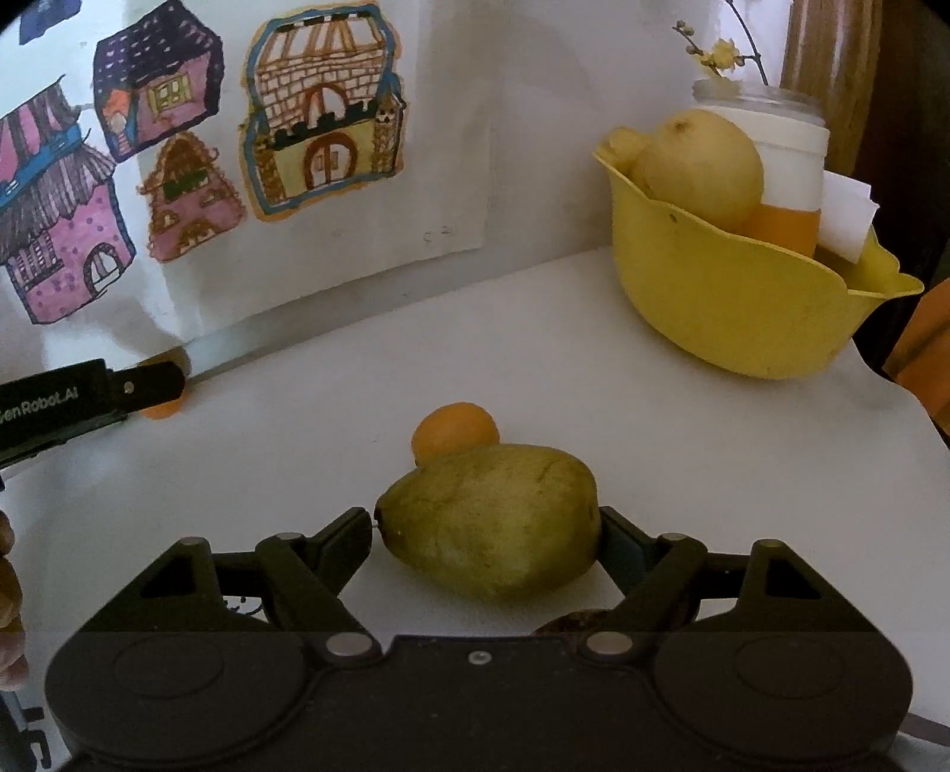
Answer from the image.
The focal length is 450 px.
How wide is the green pear seen at 493,521 where the fingers would close on it in inches? Leave out the unit.
1.8

Which sits in front relative to the camera, the green pear seen at 493,521 or the yellow bowl seen at 760,309?
green pear

Determine the length of the green pear seen at 493,521. Answer in inches. Leave out the unit.
2.5

What distance is the pale round fruit seen at 700,164 from the camera at in inches? Leave out the unit.
5.6

